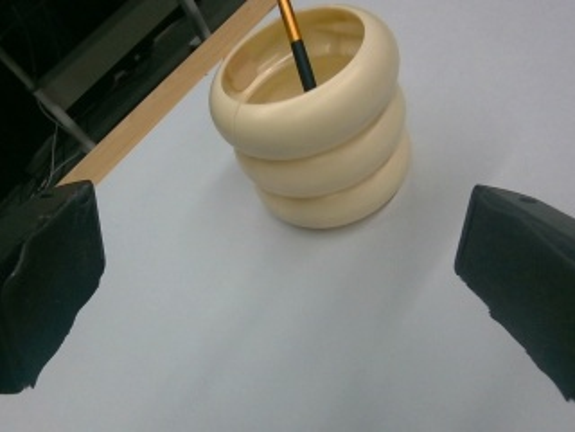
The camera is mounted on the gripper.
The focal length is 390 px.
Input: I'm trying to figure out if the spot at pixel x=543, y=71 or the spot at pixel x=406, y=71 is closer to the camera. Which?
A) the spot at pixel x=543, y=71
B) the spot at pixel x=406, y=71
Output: A
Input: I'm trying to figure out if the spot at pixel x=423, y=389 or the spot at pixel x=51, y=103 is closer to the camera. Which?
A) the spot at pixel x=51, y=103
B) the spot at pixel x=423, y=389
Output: B
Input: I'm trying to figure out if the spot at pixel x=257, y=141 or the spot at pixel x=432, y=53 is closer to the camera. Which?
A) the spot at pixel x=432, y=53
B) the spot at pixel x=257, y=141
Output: B
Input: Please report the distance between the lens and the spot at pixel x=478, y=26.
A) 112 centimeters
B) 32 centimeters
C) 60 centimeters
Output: B
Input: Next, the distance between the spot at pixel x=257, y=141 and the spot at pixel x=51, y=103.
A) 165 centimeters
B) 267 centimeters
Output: A
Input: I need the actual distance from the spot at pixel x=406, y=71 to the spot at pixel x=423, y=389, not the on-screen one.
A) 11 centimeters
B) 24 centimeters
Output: B
